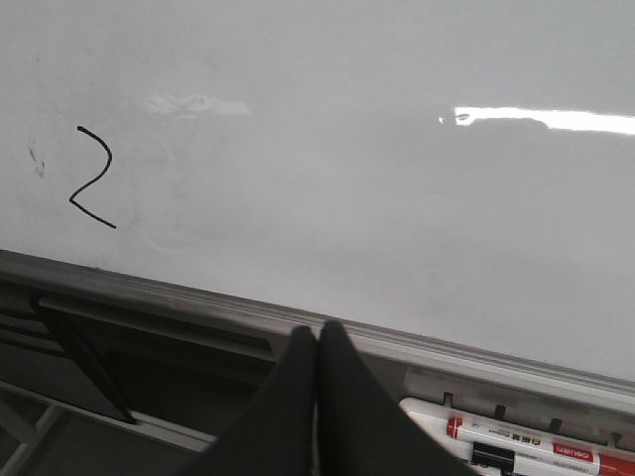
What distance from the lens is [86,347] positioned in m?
0.612

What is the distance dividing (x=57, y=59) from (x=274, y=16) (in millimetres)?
177

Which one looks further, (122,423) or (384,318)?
(122,423)

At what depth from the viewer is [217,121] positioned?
318mm

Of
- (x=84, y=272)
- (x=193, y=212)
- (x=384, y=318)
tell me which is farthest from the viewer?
(x=84, y=272)

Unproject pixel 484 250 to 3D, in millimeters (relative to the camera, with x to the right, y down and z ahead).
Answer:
(92, 13, 274)

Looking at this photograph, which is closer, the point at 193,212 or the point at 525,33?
the point at 525,33

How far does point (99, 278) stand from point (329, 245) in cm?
19.2

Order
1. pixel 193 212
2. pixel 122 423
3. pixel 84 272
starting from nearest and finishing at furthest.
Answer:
1. pixel 193 212
2. pixel 84 272
3. pixel 122 423

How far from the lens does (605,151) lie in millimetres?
242

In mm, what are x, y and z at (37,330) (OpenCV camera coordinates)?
(-332, 120, 573)

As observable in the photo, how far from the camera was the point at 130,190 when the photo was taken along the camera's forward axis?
1.167 ft

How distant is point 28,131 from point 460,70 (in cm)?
32.3

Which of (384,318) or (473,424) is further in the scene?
(473,424)

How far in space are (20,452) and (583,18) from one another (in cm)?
134.4

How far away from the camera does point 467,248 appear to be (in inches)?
10.90

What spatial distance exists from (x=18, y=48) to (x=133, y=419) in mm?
548

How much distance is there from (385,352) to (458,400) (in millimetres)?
136

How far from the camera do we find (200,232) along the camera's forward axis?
341 mm

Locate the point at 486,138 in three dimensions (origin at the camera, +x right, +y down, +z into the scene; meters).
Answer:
(0.088, -0.048, 0.260)

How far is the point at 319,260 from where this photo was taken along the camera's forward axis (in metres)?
0.312

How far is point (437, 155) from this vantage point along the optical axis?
0.272 m

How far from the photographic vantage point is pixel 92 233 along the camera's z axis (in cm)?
37.6
